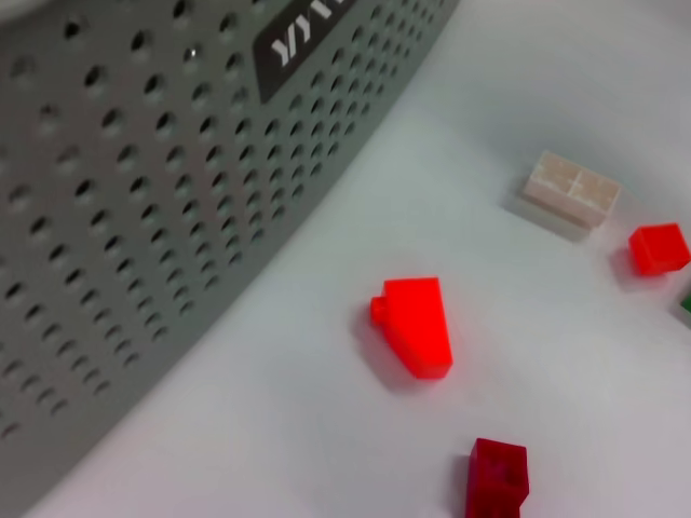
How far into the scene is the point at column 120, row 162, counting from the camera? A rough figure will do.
5 inches
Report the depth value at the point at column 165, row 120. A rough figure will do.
5 inches
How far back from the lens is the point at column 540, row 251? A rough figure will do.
10 inches
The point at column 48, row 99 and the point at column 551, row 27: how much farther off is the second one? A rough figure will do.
8 inches
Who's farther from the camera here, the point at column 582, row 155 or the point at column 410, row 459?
the point at column 582, row 155
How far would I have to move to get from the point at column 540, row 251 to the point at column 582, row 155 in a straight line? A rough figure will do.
2 inches
